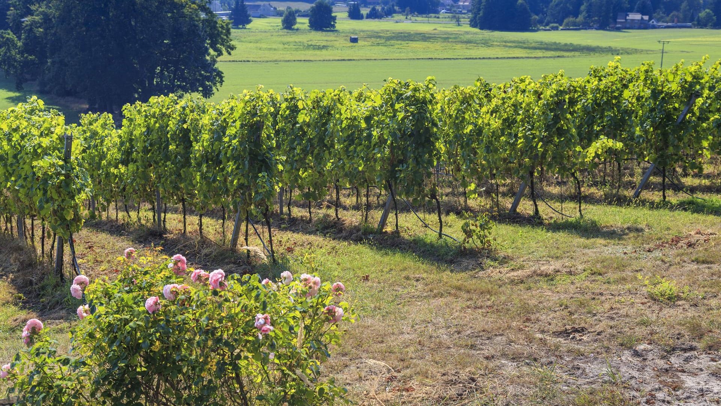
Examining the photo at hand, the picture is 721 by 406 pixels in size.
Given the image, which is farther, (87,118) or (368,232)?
(87,118)

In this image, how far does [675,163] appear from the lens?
567 inches

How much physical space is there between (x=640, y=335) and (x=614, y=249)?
135 inches

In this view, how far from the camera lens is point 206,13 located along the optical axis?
43.3 m

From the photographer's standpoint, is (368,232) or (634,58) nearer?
(368,232)

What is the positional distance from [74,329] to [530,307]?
5.10 m

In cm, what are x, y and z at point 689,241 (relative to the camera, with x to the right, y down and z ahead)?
(501, 59, 1027)

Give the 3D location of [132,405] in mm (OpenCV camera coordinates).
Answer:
(-1719, 1521, 5082)

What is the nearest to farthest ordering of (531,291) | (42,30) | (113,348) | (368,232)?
(113,348) < (531,291) < (368,232) < (42,30)

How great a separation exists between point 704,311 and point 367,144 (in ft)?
22.1

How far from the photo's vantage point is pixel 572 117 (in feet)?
45.4

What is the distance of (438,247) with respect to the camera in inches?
444

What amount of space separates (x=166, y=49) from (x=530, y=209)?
1304 inches

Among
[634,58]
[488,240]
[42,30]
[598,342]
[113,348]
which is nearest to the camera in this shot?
[113,348]

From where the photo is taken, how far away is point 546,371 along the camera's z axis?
21.0ft

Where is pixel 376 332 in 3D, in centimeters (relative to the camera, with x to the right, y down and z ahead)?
(18, 145, 761)

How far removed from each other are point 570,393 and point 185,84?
40296 millimetres

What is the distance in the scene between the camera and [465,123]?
15344mm

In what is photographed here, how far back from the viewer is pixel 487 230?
35.3 ft

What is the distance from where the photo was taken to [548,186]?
1670 cm

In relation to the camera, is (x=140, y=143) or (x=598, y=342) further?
(x=140, y=143)

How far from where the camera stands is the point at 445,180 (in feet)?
56.2

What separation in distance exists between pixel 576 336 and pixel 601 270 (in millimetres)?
2299
